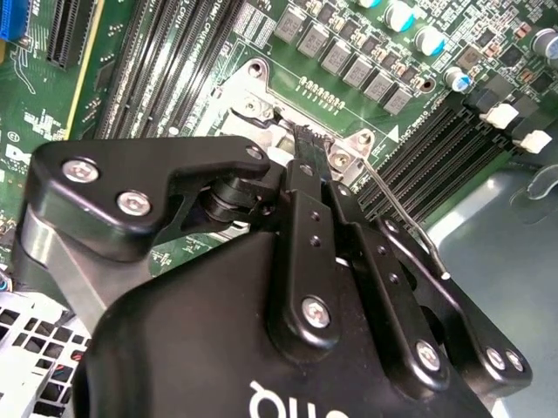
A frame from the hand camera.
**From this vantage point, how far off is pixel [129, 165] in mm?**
Its depth is about 82 millimeters.

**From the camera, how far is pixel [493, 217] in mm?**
Looks like 163 millimeters.

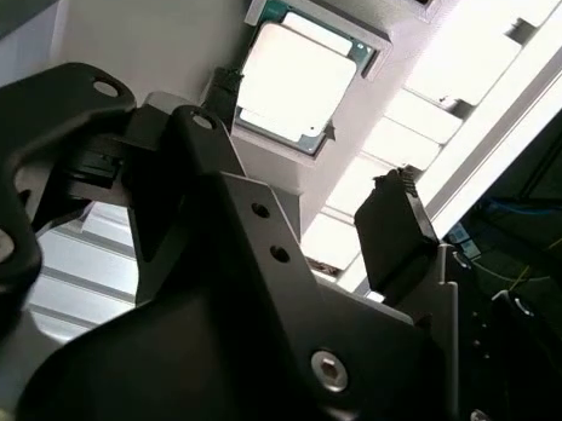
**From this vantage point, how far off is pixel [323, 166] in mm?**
Its depth is about 241 millimeters.

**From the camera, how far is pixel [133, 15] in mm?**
Looks like 198 millimeters.

